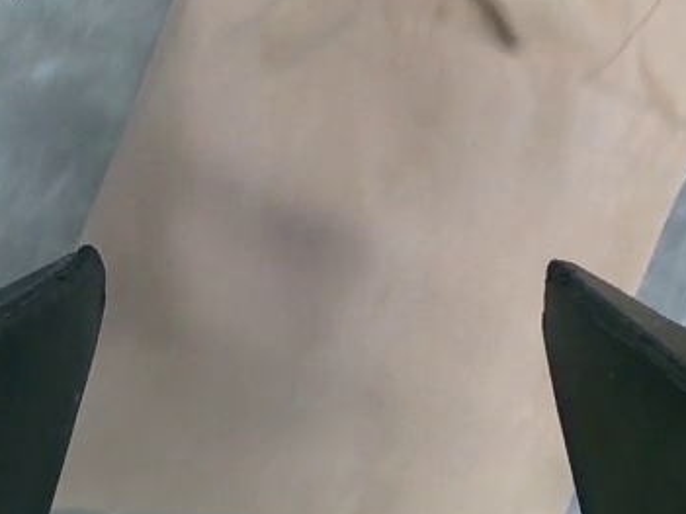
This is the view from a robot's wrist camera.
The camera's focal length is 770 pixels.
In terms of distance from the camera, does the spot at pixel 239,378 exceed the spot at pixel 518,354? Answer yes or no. no
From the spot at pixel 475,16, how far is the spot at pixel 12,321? 21.8 centimetres
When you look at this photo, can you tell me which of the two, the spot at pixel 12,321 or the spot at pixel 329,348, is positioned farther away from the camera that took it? the spot at pixel 329,348
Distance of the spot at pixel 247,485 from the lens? 29.4 centimetres
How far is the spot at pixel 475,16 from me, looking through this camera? 28.0 centimetres
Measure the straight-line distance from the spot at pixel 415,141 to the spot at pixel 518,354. 10.7 centimetres
